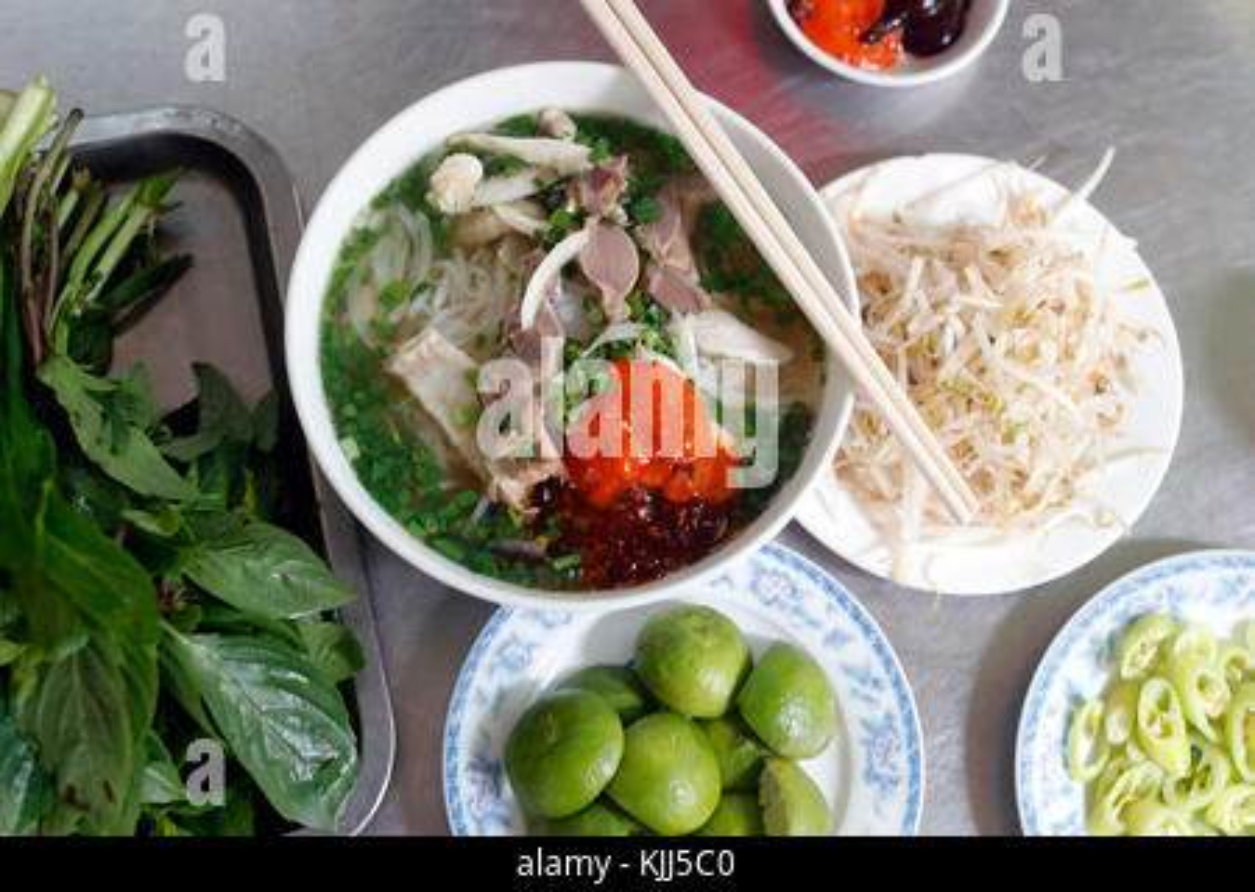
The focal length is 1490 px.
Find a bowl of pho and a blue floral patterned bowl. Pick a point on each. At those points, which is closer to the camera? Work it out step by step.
Bowl of pho: at (559, 341), depth ~ 51.5 cm
Blue floral patterned bowl: at (762, 614), depth ~ 57.2 cm
Comparison: 51.5 < 57.2
Answer: bowl of pho
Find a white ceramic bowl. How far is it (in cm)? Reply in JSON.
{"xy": [486, 112], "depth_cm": 53.6}
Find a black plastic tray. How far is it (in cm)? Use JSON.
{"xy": [244, 341], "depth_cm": 58.7}
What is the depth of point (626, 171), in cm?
53.4
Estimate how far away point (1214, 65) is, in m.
0.665
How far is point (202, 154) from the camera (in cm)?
58.8
